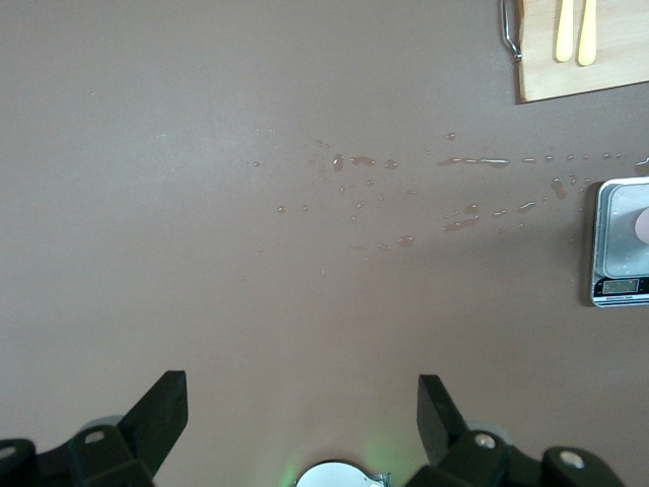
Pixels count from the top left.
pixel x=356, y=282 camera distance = 0.649 meters
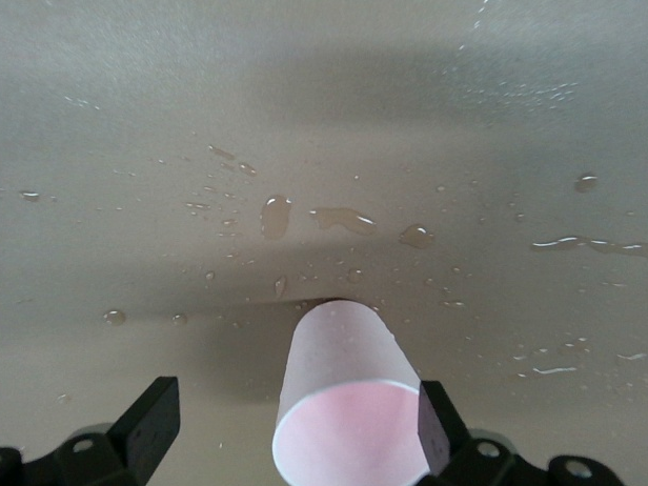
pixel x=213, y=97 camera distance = 0.198 meters
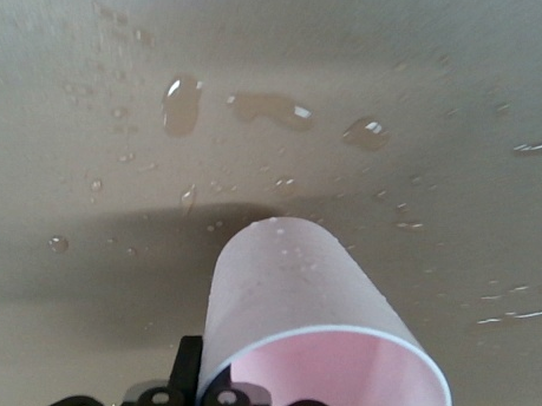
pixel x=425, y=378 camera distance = 0.139 meters
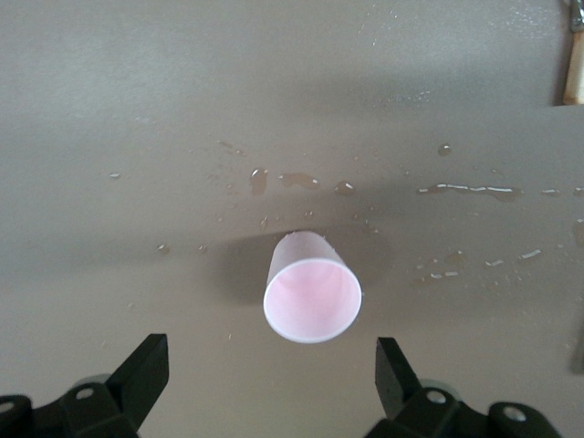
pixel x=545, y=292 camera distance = 0.401 meters
